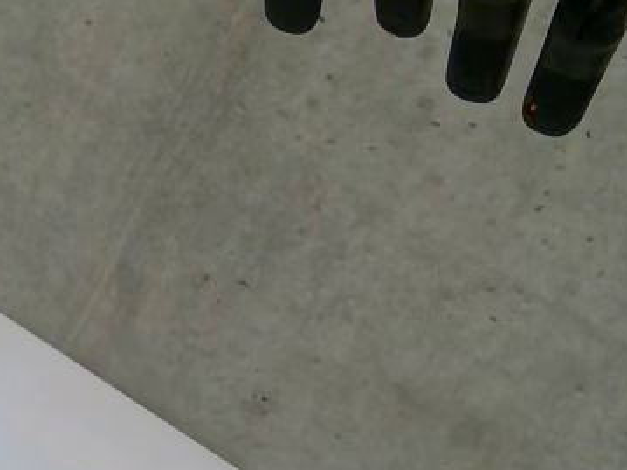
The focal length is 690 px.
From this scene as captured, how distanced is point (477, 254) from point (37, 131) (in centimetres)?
46.3

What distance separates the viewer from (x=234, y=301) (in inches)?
26.93

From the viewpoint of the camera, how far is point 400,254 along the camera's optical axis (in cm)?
65.7

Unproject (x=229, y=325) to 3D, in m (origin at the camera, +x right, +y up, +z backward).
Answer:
(-0.085, -0.092, -0.685)

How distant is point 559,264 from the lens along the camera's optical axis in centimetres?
63.4

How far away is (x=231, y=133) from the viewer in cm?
68.1

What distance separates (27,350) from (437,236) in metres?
0.42

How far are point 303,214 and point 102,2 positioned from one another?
29.6 centimetres

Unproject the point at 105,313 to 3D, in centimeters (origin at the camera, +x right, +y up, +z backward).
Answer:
(-21.8, -8.3, -70.7)

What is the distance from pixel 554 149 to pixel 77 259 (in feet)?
1.57

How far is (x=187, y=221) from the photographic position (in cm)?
69.0

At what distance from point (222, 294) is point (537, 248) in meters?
0.30

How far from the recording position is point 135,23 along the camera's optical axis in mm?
693

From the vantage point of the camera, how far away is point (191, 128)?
2.253 ft

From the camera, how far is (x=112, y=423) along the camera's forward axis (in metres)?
0.63

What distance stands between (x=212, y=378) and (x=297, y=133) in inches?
10.18

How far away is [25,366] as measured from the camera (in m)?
0.65

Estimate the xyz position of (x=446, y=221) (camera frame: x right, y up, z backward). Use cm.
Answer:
(12.2, 1.2, -65.0)
